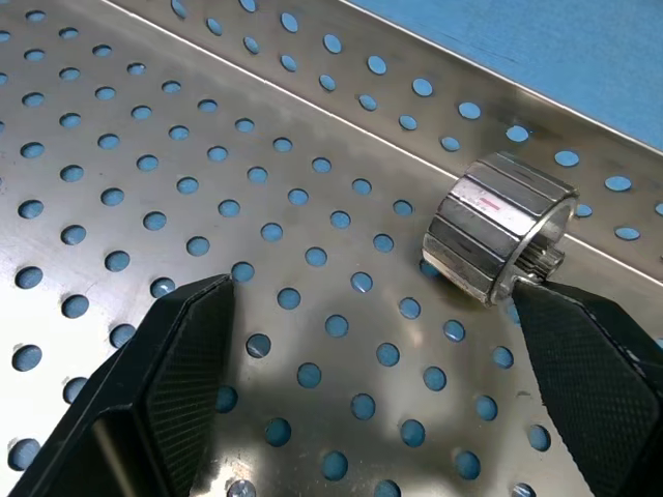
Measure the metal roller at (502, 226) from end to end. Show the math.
True size ≈ 3.4 cm
Opposite edges: (469, 294), (533, 167)
Apparent size = √((533 - 469)² + (294 - 167)²) = 142 px
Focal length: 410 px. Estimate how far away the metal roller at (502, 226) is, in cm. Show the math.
Depth = focal length × true size / apparent size = 410 × 3.4 / 142 = 9.8 cm
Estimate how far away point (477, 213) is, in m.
0.094
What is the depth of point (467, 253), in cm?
9.5
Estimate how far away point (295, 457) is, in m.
0.089
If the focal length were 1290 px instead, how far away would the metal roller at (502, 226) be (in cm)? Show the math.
Depth = focal length × true size / apparent size = 1290 × 3.4 / 142 = 30.9 cm
